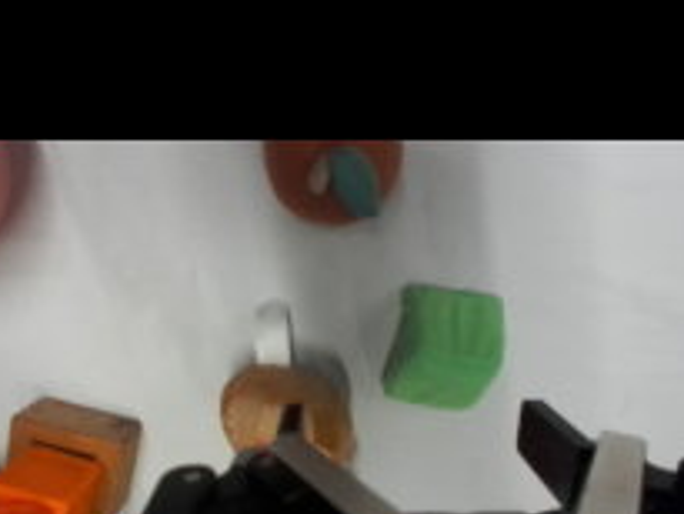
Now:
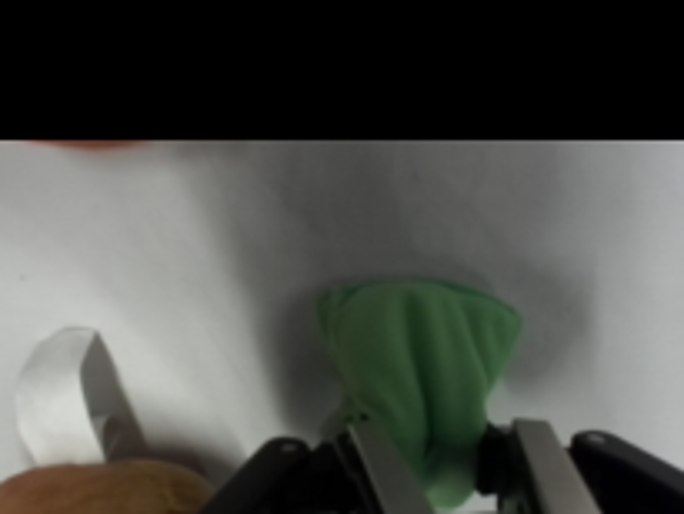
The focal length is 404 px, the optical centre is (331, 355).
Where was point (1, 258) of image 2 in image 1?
[251, 265]
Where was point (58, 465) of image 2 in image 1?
[269, 364]
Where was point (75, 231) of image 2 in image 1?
[288, 256]
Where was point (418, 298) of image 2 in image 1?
[444, 300]
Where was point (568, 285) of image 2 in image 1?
[509, 303]
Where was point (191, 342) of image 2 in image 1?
[330, 313]
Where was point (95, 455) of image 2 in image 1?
[286, 362]
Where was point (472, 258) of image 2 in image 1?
[466, 286]
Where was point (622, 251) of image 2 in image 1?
[533, 290]
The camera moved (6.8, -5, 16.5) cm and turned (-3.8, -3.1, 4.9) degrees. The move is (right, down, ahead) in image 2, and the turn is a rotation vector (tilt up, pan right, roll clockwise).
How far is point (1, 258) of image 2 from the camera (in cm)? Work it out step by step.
Same point in image 1: (251, 265)
Lens distortion: small
Corrected for the turn = (251, 265) rotated by (3.8, 3.1, -4.9) degrees = (264, 244)
Disparity in x = 264 - 1 = 263 px
Pixels from centre = 264 - 331 = -67 px
Depth = (focal length * move right - pixels from centre * move ahead) / disparity = (404 * 6.8 - (-67) * 16.5) / 263 = (2747.2 - (-1105.5)) / 263 = 3852.7 / 263 = 14.6 cm
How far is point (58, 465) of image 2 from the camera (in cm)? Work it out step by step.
Same point in image 1: (269, 364)
Lens distortion: small
Corrected for the turn = (269, 364) rotated by (3.8, 3.1, -4.9) degrees = (291, 342)
Disparity in x = 291 - 58 = 233 px
Pixels from centre = 291 - 331 = -40 px
Depth = (focal length * move right - pixels from centre * move ahead) / disparity = (404 * 6.8 - (-40) * 16.5) / 233 = (2747.2 - (-660)) / 233 = 3407.2 / 233 = 14.6 cm
